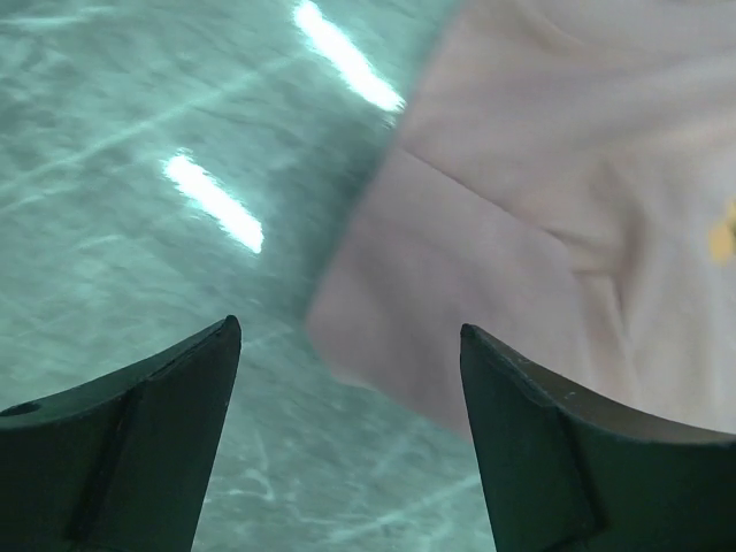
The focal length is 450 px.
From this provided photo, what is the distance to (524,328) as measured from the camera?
0.221 meters

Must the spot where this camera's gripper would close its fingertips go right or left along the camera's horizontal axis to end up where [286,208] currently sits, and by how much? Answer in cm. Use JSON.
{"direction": "left", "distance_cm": 2.9}

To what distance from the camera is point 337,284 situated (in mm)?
210

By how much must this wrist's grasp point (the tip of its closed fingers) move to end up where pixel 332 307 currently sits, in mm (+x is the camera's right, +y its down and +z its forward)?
(-10, -4, 64)

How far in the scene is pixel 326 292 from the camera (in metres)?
0.211

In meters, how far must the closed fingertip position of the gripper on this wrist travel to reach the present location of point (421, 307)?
0.073

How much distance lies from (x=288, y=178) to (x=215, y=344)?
0.303 feet

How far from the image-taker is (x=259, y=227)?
20.0 centimetres

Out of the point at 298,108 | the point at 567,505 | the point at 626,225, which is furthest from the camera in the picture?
the point at 626,225

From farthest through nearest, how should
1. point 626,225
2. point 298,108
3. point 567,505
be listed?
1. point 626,225
2. point 298,108
3. point 567,505

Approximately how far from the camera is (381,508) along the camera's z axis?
0.252 metres

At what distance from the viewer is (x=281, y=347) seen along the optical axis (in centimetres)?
21.8

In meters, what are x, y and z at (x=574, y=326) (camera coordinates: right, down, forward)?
(0.103, 0.023, 0.222)

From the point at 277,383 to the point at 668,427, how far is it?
7.14 inches

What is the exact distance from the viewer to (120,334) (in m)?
0.213

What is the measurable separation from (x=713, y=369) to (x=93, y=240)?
31.2cm

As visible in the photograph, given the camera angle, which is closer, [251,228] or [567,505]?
[567,505]

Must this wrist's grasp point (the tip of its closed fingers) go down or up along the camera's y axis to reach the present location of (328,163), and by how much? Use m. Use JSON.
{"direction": "up", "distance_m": 0.067}

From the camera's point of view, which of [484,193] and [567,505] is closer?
[567,505]

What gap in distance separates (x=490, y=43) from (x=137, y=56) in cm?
14.2

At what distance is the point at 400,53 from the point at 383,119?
0.086 ft

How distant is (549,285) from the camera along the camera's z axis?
215mm

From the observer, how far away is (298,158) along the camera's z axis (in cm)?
19.2

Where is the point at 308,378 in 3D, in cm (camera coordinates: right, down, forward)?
(-2.9, 5.0, 22.4)

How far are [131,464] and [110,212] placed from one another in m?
0.145

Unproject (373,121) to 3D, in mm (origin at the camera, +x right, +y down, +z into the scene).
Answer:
(3, -66, 188)
